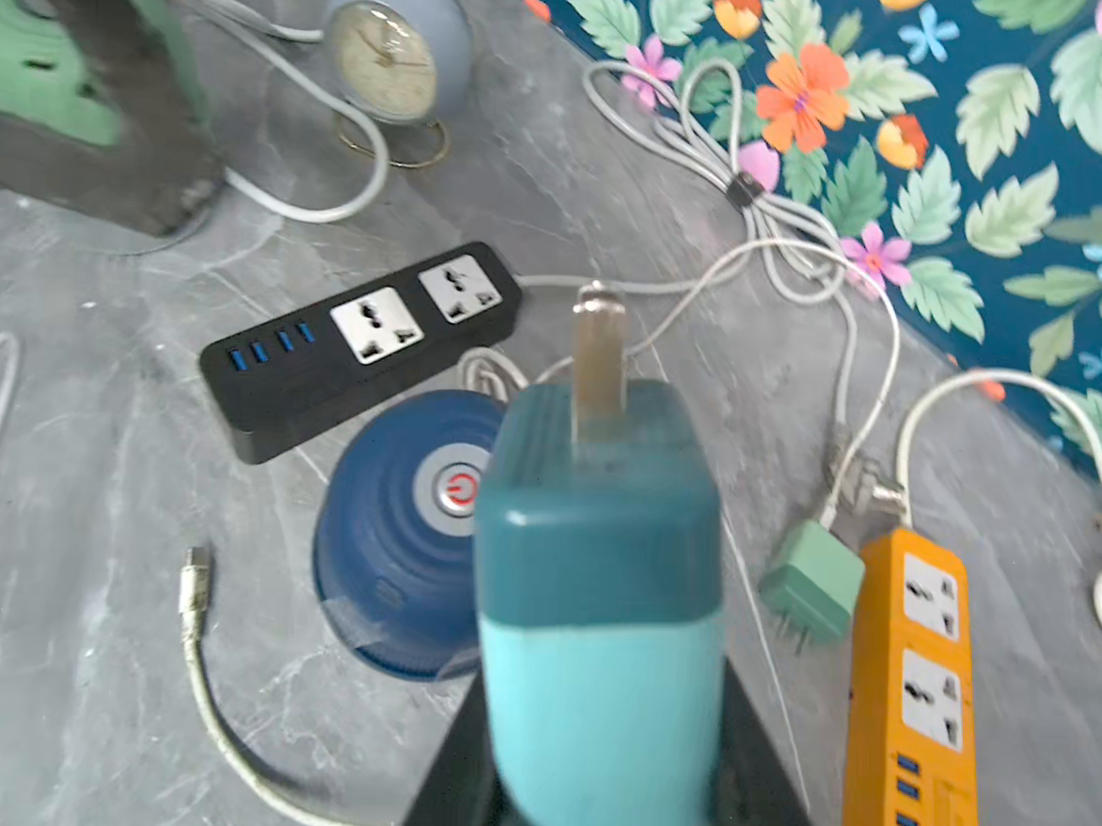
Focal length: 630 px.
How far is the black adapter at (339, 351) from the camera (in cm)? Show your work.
Physical size ≈ 16.2 cm
Edge pixels: (219, 412), (506, 268)
Size in the image = √((506 - 219)² + (412 - 268)²) = 321 px
Depth = focal length × physical size / size in the image = 630 × 16.2 / 321 = 31.8 cm
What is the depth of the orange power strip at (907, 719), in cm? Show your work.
Physical size ≈ 5.8 cm
Edge pixels: (849, 722), (971, 717)
Size in the image = √((971 - 849)² + (722 - 717)²) = 122 px
Depth = focal length × physical size / size in the image = 630 × 5.8 / 122 = 30.0 cm
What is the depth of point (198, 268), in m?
0.344
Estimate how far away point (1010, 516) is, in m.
0.435
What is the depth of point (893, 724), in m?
0.299
